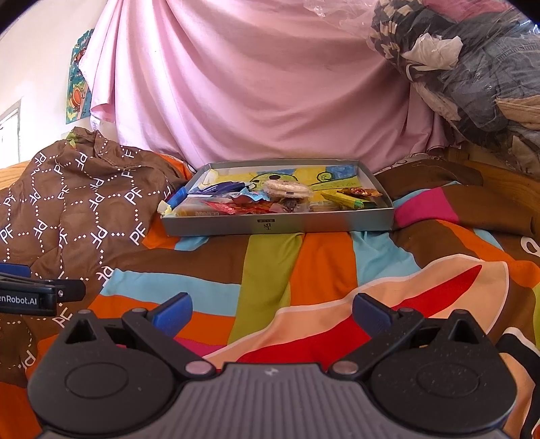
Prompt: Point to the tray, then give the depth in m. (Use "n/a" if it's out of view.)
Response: <277, 225>, 0.346 m

